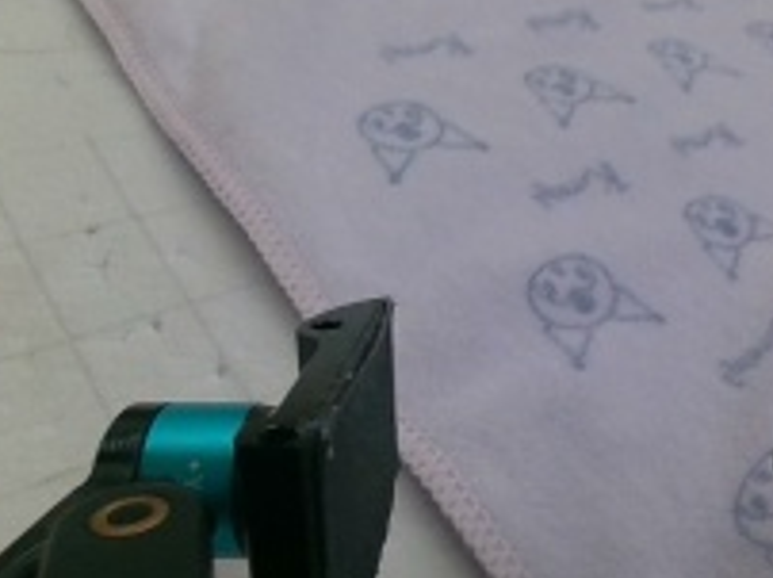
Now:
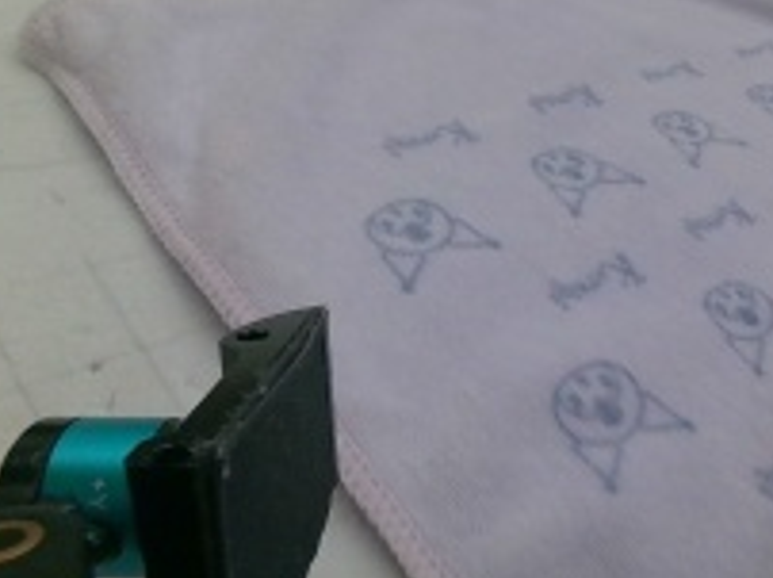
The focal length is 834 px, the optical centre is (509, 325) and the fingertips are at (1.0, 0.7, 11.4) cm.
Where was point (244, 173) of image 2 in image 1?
[242, 67]
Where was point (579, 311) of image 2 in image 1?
[561, 211]
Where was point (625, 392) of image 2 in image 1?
[599, 284]
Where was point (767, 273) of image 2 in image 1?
[749, 190]
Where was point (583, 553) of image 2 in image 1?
[547, 419]
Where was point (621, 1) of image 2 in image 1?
out of view
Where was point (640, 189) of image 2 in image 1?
[630, 107]
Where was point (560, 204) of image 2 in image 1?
[550, 116]
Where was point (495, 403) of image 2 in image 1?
[472, 285]
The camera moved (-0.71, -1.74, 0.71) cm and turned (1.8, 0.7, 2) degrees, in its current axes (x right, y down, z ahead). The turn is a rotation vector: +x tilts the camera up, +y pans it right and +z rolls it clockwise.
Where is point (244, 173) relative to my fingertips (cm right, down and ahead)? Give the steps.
Same point in image 1: (242, 67)
Lens distortion: small
With the camera's turn undone = (242, 67) rotated by (-1.8, -0.7, -2) degrees = (225, 104)
Shift in y = 104 - 173 = -69 px
Pixels from centre = 104 - 325 = -221 px
Depth = (focal length * move down - pixels from centre * move ahead) / shift = (834 * (-1.74) - (-221) * 0.71) / (-69) = (-1451.16 - (-156.91)) / (-69) = -1294.25 / (-69) = 18.8 cm
Right of the camera = (x - centre x) * depth / focal length = (244 - 509) * 18.8 / 834 = -6.0 cm
Down from the camera = (y - centre y) * depth / focal length = (173 - 325) * 18.8 / 834 = -3.4 cm
Offset = (right, down, depth) - fingertips = (-6.0, -3.4, 18.8) - (1.0, 0.7, 11.4) = (-7.0, -4.1, 7.4) cm
Would the fingertips close on that exact spot? no
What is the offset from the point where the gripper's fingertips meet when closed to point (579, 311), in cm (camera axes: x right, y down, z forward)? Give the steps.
Same point in image 1: (561, 211)
Lens distortion: small
With the camera's turn undone = (561, 211) rotated by (-1.8, -0.7, -2) degrees = (547, 236)
Shift in y = 236 - 311 = -75 px
Pixels from centre = 236 - 325 = -89 px
Depth = (focal length * move down - pixels from centre * move ahead) / shift = (834 * (-1.74) - (-89) * 0.71) / (-75) = (-1451.16 - (-63.19)) / (-75) = -1387.97 / (-75) = 18.5 cm
Right of the camera = (x - centre x) * depth / focal length = (579 - 509) * 18.5 / 834 = 1.6 cm
Down from the camera = (y - centre y) * depth / focal length = (311 - 325) * 18.5 / 834 = -0.3 cm
Offset = (right, down, depth) - fingertips = (1.6, -0.3, 18.5) - (1.0, 0.7, 11.4) = (0.6, -1.0, 7.1) cm
Would the fingertips close on that exact spot? no
